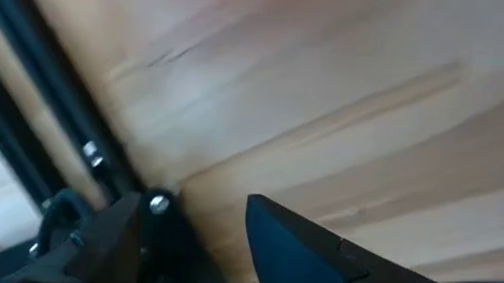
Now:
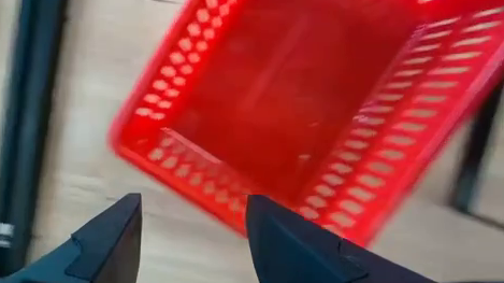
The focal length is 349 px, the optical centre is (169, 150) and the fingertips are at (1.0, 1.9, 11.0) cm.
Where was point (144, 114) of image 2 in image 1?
out of view
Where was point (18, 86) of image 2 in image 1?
[14, 36]
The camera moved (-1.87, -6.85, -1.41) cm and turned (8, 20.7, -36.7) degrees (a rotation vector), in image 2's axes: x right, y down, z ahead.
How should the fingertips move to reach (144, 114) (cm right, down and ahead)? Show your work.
Same point in image 1: out of view, so can't triangulate
Estimated depth ≈ 15.9 cm
Right of the camera = (x − centre x) × depth / focal length = (144 − 169) × 15.9 / 349 = -1.1 cm
Down from the camera = (y − centre y) × depth / focal length = (114 − 150) × 15.9 / 349 = -1.6 cm
Offset = (right, down, depth) − fingertips = (-1.1, -1.6, 15.9) − (1.0, 1.9, 11.0) = (-2.1, -3.5, 4.9) cm
Would closing now pinch that exact spot? no
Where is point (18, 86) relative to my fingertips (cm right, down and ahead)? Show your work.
Same point in image 1: (14, 36)
Lens distortion: small
Without the rotation = (14, 36) rotated by (-8, -20.7, 36.7) degrees = (-37, -53)
Disparity in y = -53 − 86 = -139 px
Pixels from centre = -53 − 150 = -203 px
Depth = (focal length × move down − pixels from centre × move ahead) / disparity = (349 × (-6.85) − (-203) × (-1.41)) / (-139) = (-2390.65 − 286.23) / (-139) = -2676.88 / (-139) = 19.3 cm
Right of the camera = (x − centre x) × depth / focal length = (18 − 169) × 19.3 / 349 = -8.4 cm
Down from the camera = (y − centre y) × depth / focal length = (86 − 150) × 19.3 / 349 = -3.5 cm
Offset = (right, down, depth) − fingertips = (-8.4, -3.5, 19.3) − (1.0, 1.9, 11.0) = (-9.4, -5.4, 8.3) cm
Would closing now pinch that exact spot? no
